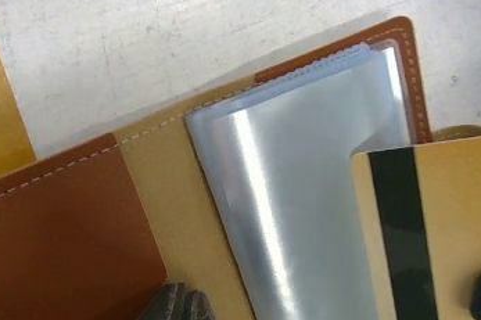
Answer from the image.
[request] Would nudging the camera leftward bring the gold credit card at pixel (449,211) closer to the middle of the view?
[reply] no
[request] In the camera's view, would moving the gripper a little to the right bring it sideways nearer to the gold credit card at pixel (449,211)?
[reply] yes
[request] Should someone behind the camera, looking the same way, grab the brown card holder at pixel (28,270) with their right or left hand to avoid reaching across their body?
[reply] left
